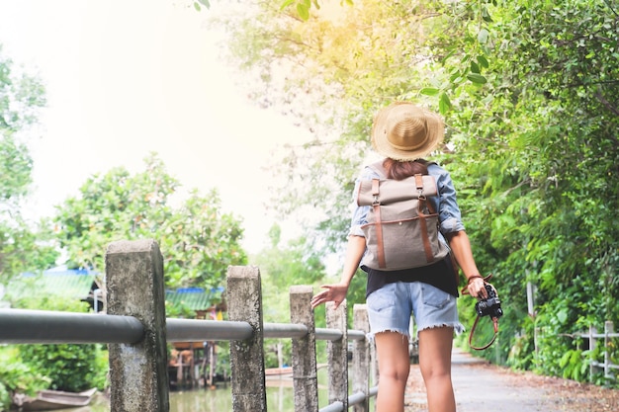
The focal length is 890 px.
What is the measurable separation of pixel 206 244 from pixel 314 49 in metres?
9.28

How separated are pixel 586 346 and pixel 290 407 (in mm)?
7494

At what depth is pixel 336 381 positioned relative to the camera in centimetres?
525

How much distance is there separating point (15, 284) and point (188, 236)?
5.66m

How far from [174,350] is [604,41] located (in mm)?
28346

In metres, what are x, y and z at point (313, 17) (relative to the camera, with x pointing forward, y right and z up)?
(20.03, 0.10, 4.26)

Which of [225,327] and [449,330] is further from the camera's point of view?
[449,330]

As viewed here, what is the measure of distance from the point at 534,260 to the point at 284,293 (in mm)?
37707

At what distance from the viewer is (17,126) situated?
2962 centimetres

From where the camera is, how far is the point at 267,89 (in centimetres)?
2536

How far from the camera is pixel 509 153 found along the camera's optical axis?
33.7 ft

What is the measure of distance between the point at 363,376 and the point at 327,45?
14083mm

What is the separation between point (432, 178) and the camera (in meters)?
3.38

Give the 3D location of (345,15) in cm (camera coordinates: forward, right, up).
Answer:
(1736, 71, 373)

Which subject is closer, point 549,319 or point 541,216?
point 541,216

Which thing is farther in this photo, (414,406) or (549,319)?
(549,319)

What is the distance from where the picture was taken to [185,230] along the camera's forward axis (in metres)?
28.1

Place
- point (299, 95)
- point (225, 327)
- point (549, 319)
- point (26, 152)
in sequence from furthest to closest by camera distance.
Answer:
1. point (26, 152)
2. point (299, 95)
3. point (549, 319)
4. point (225, 327)

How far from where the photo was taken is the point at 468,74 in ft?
12.6

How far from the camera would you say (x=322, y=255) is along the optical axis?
26016 mm

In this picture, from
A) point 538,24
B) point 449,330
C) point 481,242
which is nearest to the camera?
point 449,330

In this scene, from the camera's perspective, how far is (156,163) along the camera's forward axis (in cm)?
3109

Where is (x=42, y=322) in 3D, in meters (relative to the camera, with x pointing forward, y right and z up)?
(1.52, -0.46, -0.20)
